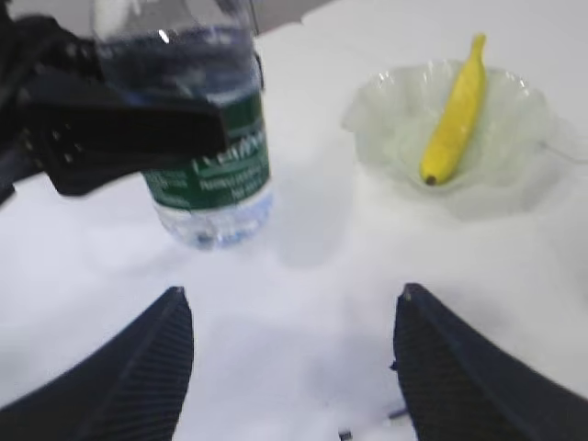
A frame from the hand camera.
How much distance lies between the banana @ (452, 110) and the plate @ (395, 115), point to point?
=> 7.6 centimeters
What gripper opening do I need for the banana @ (452, 110)?
=> 3.9 centimeters
How far is the plate @ (395, 115) from me, looking through this camera?
=> 59.2 centimeters
